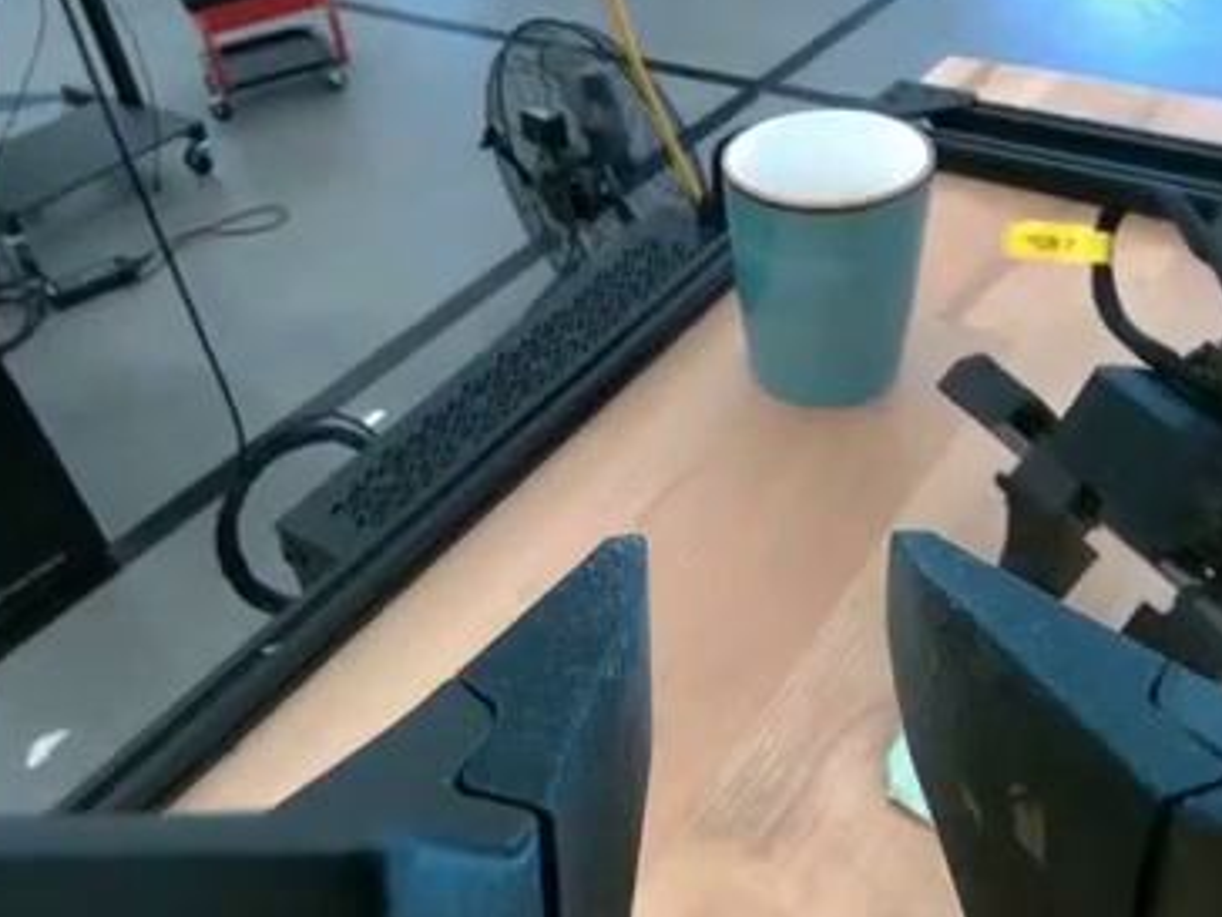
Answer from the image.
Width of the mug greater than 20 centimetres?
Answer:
No
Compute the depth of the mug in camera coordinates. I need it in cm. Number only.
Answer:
46.3
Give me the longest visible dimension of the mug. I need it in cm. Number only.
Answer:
13.8
